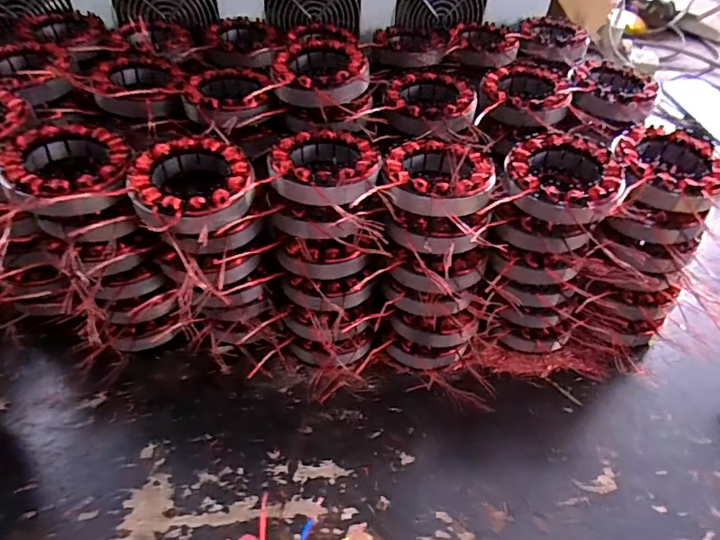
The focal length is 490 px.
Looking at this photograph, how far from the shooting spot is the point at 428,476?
39.3cm

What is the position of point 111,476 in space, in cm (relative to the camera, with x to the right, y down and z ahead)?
(-19.2, 15.9, 37.7)

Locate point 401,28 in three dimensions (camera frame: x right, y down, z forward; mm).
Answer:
(53, -306, 619)

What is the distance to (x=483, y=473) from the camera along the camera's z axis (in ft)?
1.302

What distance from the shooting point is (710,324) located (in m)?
0.517

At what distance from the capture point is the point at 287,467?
39.1 cm

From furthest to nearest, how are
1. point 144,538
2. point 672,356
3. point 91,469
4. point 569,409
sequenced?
point 672,356
point 569,409
point 91,469
point 144,538

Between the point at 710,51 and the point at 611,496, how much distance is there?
1.096 metres

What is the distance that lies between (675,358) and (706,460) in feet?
0.346

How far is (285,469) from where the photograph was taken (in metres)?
0.389

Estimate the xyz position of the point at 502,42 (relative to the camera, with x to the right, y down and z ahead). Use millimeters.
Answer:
(165, -264, 567)

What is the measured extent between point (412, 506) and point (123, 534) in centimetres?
21.0

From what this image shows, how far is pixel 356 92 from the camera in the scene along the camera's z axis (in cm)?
44.1

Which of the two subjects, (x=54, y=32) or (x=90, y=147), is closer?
(x=90, y=147)

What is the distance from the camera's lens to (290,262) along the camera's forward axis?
405 mm

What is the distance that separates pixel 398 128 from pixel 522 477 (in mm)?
323

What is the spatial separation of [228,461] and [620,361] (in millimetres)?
371

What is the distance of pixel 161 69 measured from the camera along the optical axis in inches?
19.02

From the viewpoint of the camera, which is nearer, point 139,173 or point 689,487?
point 139,173

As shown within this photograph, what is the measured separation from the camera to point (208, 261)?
37.9 cm

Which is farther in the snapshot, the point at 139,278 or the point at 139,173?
the point at 139,278

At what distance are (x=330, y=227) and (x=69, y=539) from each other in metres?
0.288

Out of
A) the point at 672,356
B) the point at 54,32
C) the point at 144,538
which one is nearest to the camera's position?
the point at 144,538
